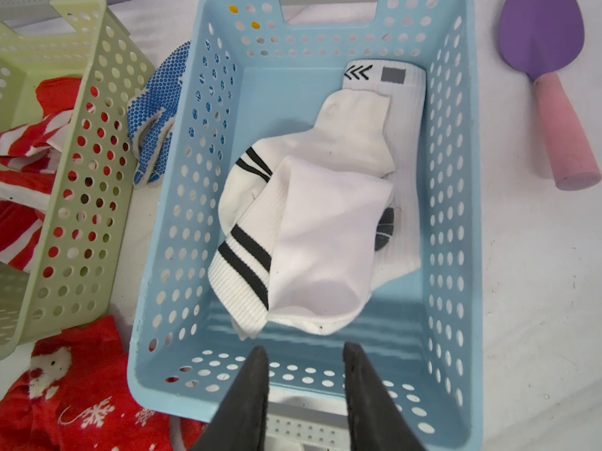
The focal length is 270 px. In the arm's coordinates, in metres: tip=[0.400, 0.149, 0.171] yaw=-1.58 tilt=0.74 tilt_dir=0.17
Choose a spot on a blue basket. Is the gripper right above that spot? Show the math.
Blue basket: at (460, 222)
Where the gripper would land: (323, 329)
Gap right in the image ≈ 0.088 m
Gap up in the image ≈ 0.061 m
Image right, in the arm's axes = (cos(yaw), sin(yaw)) = (cos(-1.58), sin(-1.58)) = (-0.009, -1.000)
Image up, in the arm's axes = (-sin(yaw), cos(yaw)) = (1.000, -0.009)
Move = gap right · image right + gap up · image up = 0.088 · (-0.009, -1.000) + 0.061 · (1.000, -0.009) = (0.060, -0.089) m
Goal = tip + move = (0.400, 0.149) + (0.060, -0.089) = (0.460, 0.060) m
Length of the move = √(0.060² + (-0.089)²) = 0.107 m
Lined up (within 0.02 m)? 0.107 ≥ 0.02, so no
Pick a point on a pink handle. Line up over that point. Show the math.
Pink handle: at (566, 136)
Where the gripper would land: (323, 329)
Gap right in the image ≈ 0.189 m
Gap up in the image ≈ 0.131 m
Image right, in the arm's axes = (cos(yaw), sin(yaw)) = (cos(-1.58), sin(-1.58)) = (-0.009, -1.000)
Image up, in the arm's axes = (-sin(yaw), cos(yaw)) = (1.000, -0.009)
Move = gap right · image right + gap up · image up = 0.189 · (-0.009, -1.000) + 0.131 · (1.000, -0.009) = (0.129, -0.190) m
Goal = tip + move = (0.400, 0.149) + (0.129, -0.190) = (0.529, -0.041) m
Length of the move = √(0.129² + (-0.190)²) = 0.230 m
Lined up before the move (within 0.02 m)? 0.230 ≥ 0.02, so no
